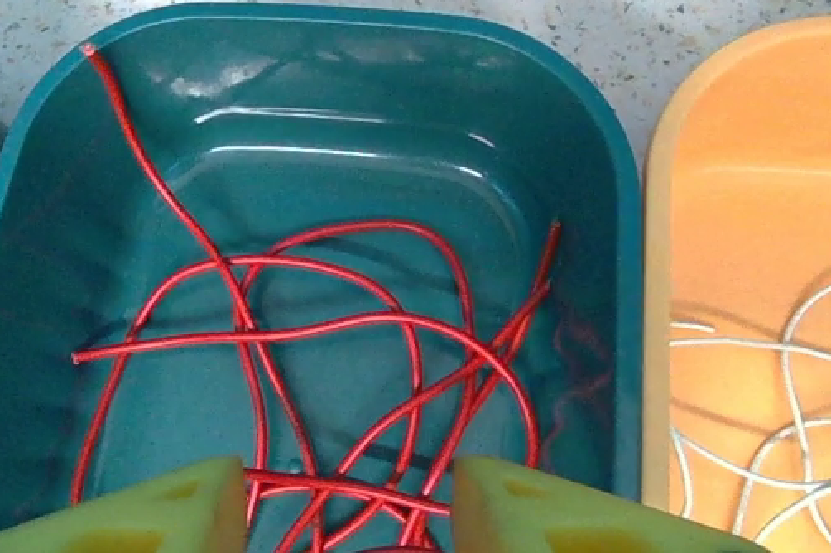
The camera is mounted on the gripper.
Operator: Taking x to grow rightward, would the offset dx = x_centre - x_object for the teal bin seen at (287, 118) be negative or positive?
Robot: positive
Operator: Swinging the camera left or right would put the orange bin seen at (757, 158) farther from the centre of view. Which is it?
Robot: left
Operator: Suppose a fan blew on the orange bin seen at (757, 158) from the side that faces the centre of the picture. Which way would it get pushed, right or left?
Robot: right
